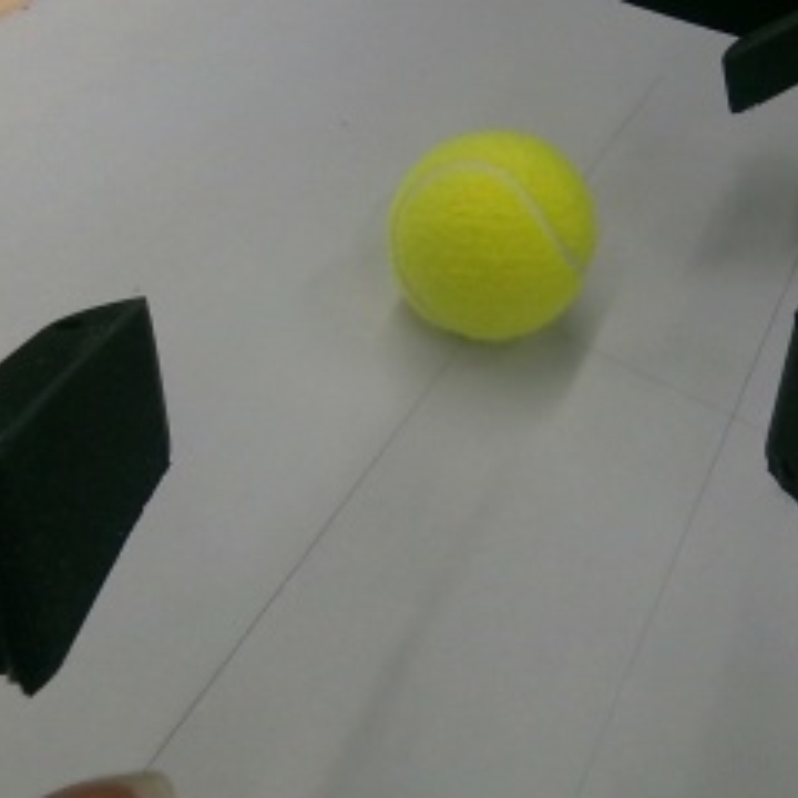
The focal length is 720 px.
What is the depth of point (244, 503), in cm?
21.3
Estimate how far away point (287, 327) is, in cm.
25.5
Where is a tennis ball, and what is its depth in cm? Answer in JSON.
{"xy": [493, 227], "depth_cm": 20.9}
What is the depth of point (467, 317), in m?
0.224
